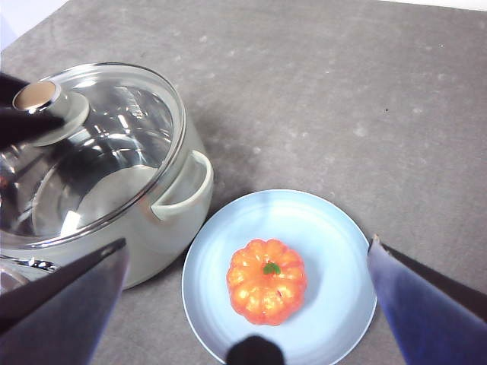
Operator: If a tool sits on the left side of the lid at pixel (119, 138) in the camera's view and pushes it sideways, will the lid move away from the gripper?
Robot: no
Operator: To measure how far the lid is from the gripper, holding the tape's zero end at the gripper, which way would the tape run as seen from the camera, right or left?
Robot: left
